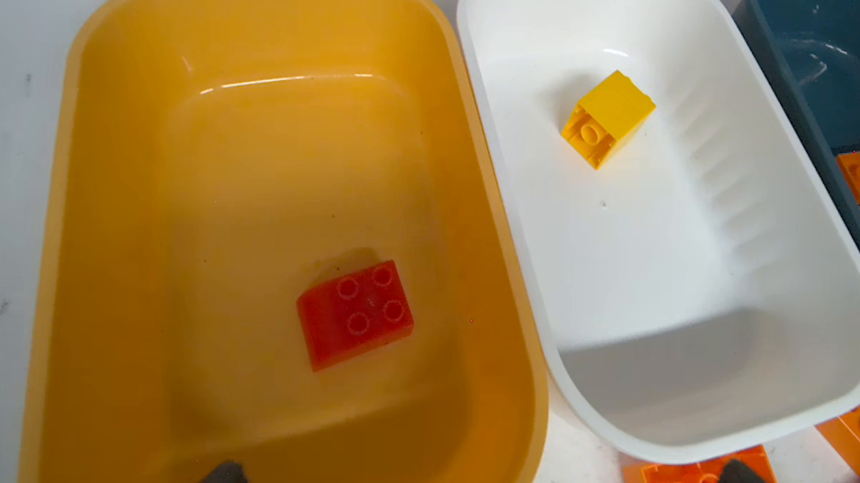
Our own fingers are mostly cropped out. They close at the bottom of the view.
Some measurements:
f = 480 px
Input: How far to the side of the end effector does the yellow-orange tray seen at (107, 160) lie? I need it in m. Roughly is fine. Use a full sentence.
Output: Taken left-right from the claw, the yellow-orange tray seen at (107, 160) is located 0.15 metres to the left.
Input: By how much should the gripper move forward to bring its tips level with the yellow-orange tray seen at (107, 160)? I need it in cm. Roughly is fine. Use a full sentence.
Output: Ignoring sideways offset, the yellow-orange tray seen at (107, 160) is ahead of the fingertips along the gripper's pointing direction by 12 centimetres.
